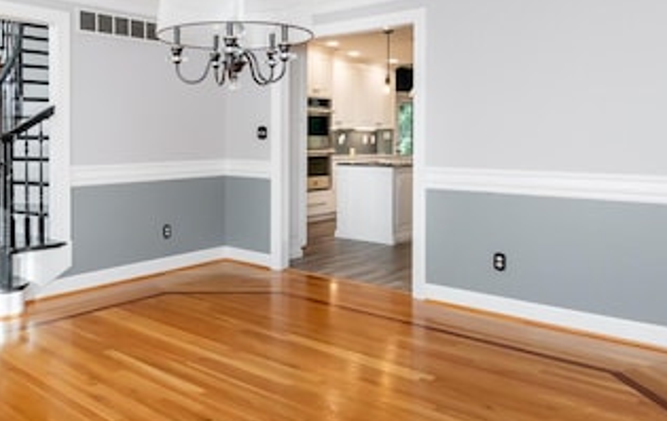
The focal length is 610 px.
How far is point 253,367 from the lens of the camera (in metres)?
3.45

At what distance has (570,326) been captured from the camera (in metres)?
4.43

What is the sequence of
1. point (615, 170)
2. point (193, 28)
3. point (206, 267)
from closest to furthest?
1. point (193, 28)
2. point (615, 170)
3. point (206, 267)

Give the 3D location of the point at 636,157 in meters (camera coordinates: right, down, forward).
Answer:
(1.86, -0.36, 4.16)

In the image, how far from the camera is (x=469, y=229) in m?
4.77

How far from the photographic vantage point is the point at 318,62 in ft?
28.3

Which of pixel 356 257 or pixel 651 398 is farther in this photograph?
pixel 356 257

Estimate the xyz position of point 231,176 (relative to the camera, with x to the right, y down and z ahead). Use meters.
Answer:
(-1.05, -0.35, 6.03)

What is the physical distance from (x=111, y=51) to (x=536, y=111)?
11.0 ft

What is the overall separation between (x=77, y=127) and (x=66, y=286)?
1.29 m

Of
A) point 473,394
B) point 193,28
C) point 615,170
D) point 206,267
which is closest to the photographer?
point 193,28

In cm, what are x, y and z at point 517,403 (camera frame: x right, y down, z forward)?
(86, 92, 323)

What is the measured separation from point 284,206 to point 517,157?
2.19 metres

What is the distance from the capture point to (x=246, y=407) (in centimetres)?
295

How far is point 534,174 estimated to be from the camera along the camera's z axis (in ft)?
14.7

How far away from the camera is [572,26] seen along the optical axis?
426 cm

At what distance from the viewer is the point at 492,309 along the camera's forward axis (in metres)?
4.72

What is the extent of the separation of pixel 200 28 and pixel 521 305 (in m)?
3.07

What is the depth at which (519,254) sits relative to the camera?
4.59 metres

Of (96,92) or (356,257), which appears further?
(356,257)

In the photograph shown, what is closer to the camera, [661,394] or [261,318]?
[661,394]

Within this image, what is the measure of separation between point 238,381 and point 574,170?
8.68ft

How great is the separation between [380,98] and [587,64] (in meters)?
5.92
